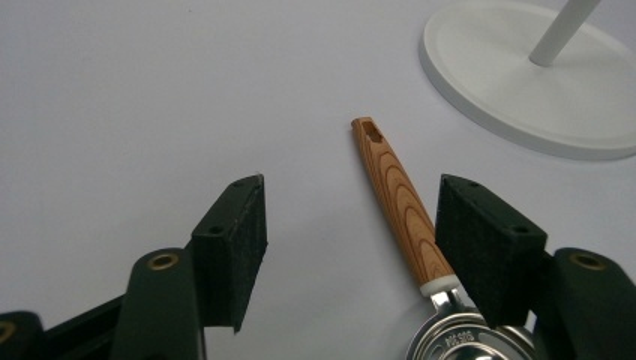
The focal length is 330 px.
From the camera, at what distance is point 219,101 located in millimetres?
237

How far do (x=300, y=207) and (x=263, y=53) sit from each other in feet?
0.502

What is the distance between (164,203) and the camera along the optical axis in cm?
18.6

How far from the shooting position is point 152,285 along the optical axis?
0.061 metres

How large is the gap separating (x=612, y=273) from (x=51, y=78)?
322 millimetres

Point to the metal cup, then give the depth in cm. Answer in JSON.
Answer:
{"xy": [471, 339], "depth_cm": 14.5}

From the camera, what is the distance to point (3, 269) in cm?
15.9

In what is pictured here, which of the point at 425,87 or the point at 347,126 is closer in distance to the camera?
the point at 347,126

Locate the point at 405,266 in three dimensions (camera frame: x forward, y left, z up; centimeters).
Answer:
(17.6, -4.7, -4.6)

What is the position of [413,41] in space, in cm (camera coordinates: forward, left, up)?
(30.4, -8.9, 13.1)

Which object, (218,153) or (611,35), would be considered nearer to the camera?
(218,153)

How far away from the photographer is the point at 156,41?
0.273 m

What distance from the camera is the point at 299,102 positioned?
0.243 meters

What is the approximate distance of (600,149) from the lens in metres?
0.231

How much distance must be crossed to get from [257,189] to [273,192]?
10.3cm

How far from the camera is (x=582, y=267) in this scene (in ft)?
0.210

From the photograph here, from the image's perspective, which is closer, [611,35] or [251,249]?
[251,249]

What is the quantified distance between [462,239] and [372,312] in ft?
0.289
